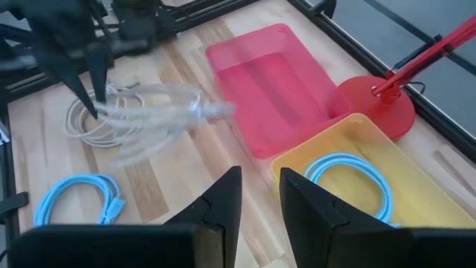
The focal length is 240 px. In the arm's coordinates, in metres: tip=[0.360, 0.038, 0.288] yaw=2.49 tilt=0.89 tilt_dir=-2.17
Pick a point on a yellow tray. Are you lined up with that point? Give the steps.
Yellow tray: pixel (425, 208)
Going straight down, the gripper lands at: (259, 247)
Gap right in the image ≈ 0.260 m
Gap up in the image ≈ 0.052 m
Image right, in the arm's axes = (cos(yaw), sin(yaw)) = (cos(2.49), sin(2.49)) = (-0.795, 0.606)
Image up, in the arm's axes = (-sin(yaw), cos(yaw)) = (-0.606, -0.795)
Move = gap right * image right + gap up * image up = 0.260 * (-0.795, 0.606) + 0.052 * (-0.606, -0.795) = (-0.238, 0.116) m
New position = tip + move = (0.360, 0.038) + (-0.238, 0.116) = (0.122, 0.154) m
Length of the move = sqrt((-0.238)^2 + 0.116^2) = 0.265 m
Lined up (within 0.02 m)? 0.265 >= 0.02, so no
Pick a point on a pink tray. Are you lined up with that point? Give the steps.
Pink tray: pixel (277, 84)
Going straight down, the gripper lands at: (259, 247)
Gap right in the image ≈ 0.051 m
Gap up in the image ≈ 0.318 m
Image right, in the arm's axes = (cos(yaw), sin(yaw)) = (cos(2.49), sin(2.49)) = (-0.795, 0.606)
Image up, in the arm's axes = (-sin(yaw), cos(yaw)) = (-0.606, -0.795)
Move = gap right * image right + gap up * image up = 0.051 * (-0.795, 0.606) + 0.318 * (-0.606, -0.795) = (-0.233, -0.222) m
New position = tip + move = (0.360, 0.038) + (-0.233, -0.222) = (0.127, -0.184) m
Length of the move = sqrt((-0.233)^2 + (-0.222)^2) = 0.322 m
Lined up (within 0.02 m)? 0.322 >= 0.02, so no
